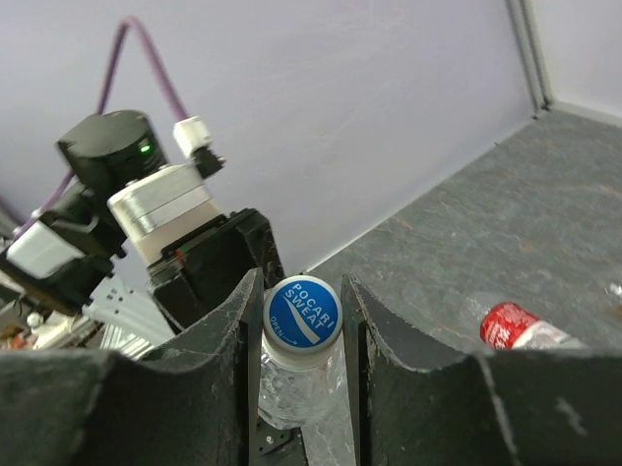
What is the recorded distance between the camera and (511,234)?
2.025 feet

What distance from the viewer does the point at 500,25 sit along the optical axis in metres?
0.742

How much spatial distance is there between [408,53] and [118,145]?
639 millimetres

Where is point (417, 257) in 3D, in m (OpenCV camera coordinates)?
(0.193, 0.044, 0.696)

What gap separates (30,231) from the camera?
417 millimetres

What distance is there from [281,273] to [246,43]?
535 millimetres

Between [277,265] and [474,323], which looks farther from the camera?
[474,323]

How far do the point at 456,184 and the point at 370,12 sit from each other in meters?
0.362

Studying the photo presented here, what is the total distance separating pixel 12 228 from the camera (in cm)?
71.1

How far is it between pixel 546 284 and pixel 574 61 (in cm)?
44.7

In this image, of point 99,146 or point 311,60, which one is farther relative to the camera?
point 311,60

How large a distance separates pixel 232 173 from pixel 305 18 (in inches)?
12.37

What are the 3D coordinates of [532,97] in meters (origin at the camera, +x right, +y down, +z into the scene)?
(0.479, -0.292, 0.827)

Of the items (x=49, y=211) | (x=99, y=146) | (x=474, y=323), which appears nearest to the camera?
(x=99, y=146)

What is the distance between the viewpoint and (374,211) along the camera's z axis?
2.917 feet

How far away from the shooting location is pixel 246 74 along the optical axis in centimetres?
69.0

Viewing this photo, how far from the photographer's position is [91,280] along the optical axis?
1.754 ft

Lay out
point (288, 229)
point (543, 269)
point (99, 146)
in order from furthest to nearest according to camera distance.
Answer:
point (288, 229)
point (543, 269)
point (99, 146)

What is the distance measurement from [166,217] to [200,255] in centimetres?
4.7

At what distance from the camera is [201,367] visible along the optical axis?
0.033 m

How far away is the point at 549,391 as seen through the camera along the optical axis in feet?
0.106

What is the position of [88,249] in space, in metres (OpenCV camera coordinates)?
(-0.197, 0.014, 0.338)

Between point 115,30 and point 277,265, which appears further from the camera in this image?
point 115,30
